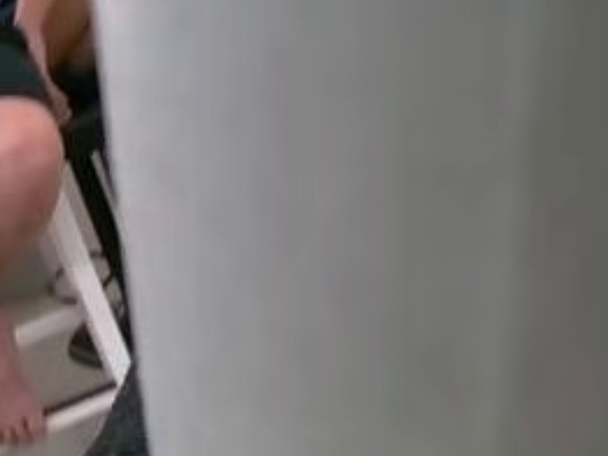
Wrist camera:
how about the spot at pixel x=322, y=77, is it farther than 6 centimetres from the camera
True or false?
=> False.
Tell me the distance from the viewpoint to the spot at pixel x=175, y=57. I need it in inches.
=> 2 inches.
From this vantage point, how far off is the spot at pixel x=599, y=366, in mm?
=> 45 millimetres.
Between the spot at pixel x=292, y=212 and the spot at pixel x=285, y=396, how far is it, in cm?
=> 1 centimetre.
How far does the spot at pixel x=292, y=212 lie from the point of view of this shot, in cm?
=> 5 centimetres.
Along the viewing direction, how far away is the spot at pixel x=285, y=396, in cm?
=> 5 centimetres.
